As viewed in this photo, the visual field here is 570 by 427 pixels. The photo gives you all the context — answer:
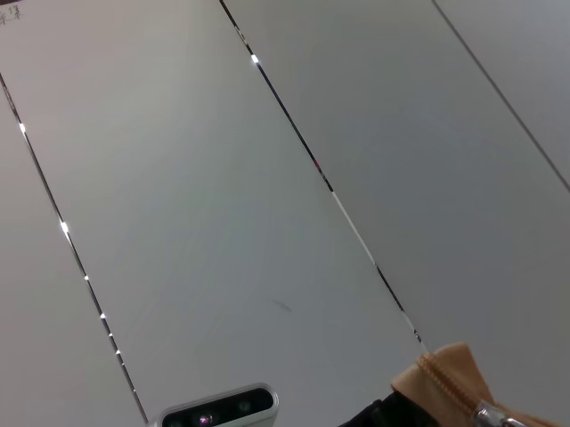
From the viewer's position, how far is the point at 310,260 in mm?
842

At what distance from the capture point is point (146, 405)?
720 millimetres

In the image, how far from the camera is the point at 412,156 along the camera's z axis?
755mm

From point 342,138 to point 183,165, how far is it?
10.17 inches

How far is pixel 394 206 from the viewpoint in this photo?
0.779 meters

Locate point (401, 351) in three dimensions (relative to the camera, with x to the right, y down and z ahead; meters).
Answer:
(0.166, 0.206, 0.814)

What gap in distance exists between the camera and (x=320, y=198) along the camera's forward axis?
0.887 m

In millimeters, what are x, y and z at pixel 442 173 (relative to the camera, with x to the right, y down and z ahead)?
(206, -56, 738)

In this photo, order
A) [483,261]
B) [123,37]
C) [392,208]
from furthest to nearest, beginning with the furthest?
[123,37] > [392,208] > [483,261]

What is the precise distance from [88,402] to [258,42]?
2.132ft

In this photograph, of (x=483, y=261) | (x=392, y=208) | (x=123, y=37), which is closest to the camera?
(x=483, y=261)

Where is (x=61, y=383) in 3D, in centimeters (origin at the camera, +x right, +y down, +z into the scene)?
(-29.8, 22.1, 71.0)

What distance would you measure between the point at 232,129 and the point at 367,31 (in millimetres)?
276

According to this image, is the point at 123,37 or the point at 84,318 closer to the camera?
the point at 84,318

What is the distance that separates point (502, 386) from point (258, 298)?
353 mm

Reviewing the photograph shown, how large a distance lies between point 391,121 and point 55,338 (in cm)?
54.6

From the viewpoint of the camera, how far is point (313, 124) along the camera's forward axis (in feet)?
2.947

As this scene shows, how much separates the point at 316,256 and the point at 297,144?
0.664 feet

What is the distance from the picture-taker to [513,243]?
0.690m

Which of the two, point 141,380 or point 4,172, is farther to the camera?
point 4,172

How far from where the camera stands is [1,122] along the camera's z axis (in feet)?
2.786

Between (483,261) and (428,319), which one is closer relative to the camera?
(483,261)

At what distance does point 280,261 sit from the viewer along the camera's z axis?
0.833 metres
